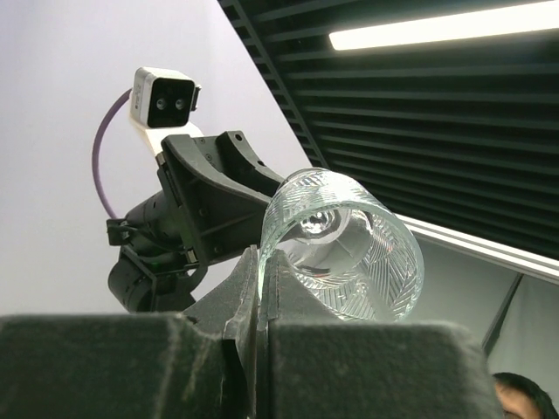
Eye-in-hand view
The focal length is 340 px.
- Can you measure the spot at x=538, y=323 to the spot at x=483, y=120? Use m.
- Roughly 1.52 m.
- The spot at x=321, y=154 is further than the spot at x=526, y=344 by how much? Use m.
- Roughly 0.82 m.
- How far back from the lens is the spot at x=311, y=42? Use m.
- Roughly 2.17 m.
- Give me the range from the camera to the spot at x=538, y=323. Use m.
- Roughly 2.35 m.
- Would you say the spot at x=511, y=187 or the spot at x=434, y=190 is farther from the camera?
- The spot at x=434, y=190.
